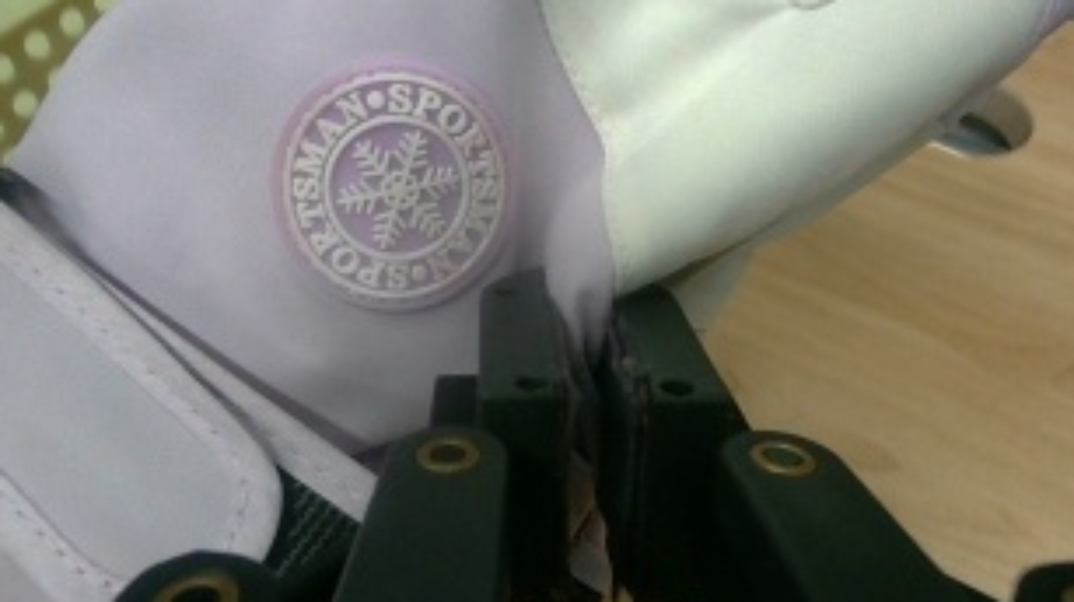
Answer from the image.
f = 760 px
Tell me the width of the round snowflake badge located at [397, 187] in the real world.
2.7 cm.
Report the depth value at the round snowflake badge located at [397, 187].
9.2 cm.
